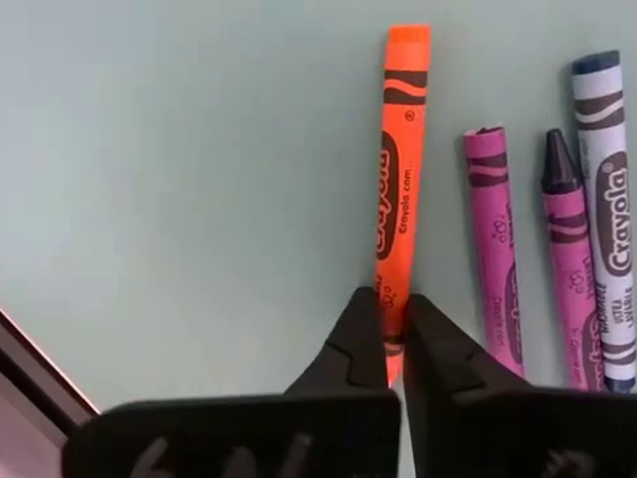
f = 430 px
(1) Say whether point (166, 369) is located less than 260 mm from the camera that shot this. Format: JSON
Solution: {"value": true}
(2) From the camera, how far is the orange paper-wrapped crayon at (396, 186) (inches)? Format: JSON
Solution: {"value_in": 3.5}
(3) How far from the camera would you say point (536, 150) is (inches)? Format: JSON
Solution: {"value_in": 3.4}
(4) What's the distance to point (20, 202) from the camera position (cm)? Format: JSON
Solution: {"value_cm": 11.0}
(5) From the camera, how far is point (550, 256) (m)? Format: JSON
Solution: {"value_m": 0.094}
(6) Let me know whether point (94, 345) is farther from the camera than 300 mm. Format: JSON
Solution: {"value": false}
